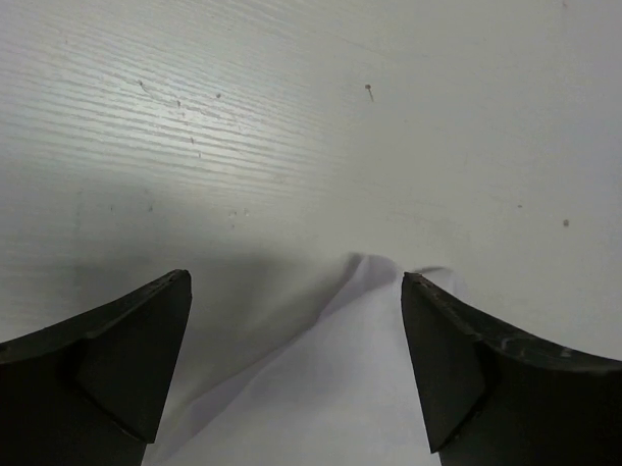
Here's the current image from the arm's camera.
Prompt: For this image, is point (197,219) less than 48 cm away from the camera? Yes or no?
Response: Yes

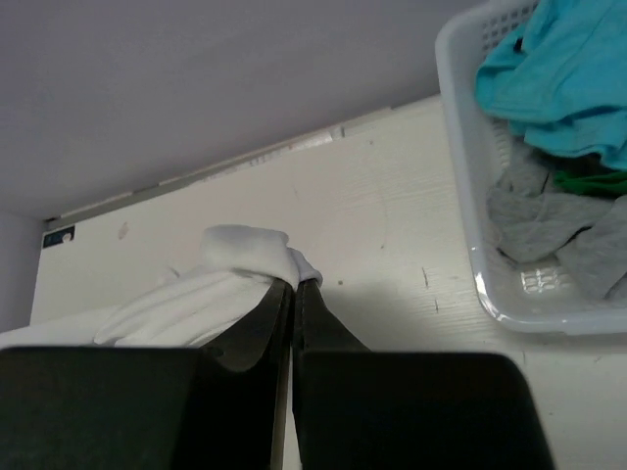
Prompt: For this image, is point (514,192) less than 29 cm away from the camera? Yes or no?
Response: No

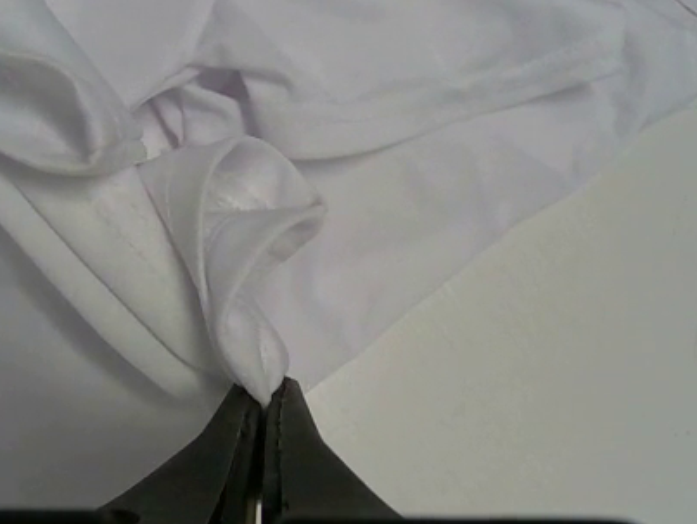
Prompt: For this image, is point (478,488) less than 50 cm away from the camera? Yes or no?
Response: Yes

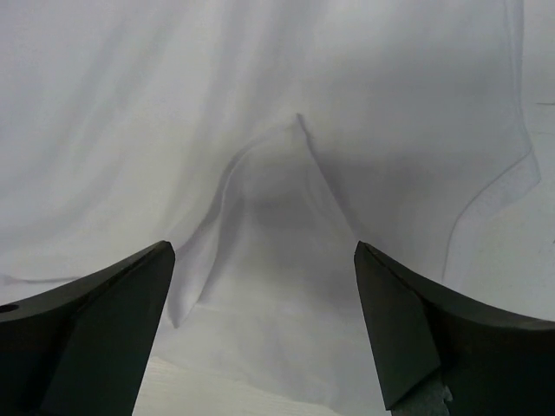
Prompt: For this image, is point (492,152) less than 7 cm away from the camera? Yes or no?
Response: No

